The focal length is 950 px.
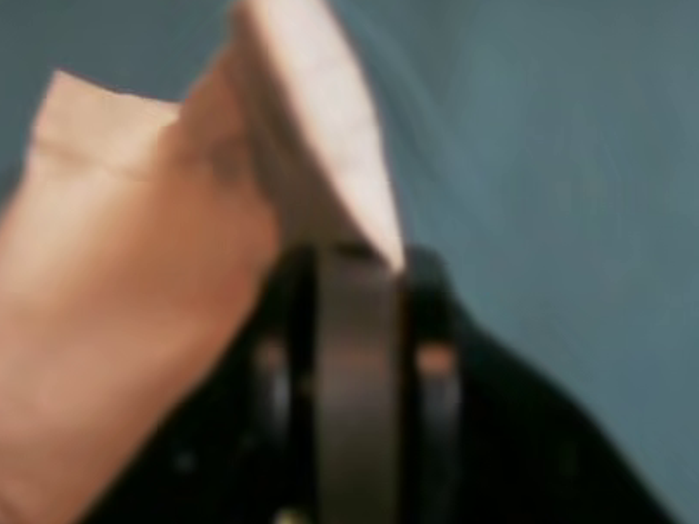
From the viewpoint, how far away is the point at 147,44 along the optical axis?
0.25 m

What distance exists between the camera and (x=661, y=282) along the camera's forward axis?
193 millimetres

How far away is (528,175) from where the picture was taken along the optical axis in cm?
20.9

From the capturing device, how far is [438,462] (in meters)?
0.09

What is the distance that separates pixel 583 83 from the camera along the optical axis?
20.9 centimetres

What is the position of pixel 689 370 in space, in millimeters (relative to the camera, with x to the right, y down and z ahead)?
(68, 22, 187)

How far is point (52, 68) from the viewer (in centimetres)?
26.2

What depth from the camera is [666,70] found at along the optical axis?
0.20 metres

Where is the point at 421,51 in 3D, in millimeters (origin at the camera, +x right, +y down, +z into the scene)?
(17, -48, 225)

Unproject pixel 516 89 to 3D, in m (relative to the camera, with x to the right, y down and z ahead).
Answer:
(0.037, -0.038, 0.215)

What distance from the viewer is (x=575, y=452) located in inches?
3.16

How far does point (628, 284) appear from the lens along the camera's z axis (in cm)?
19.5
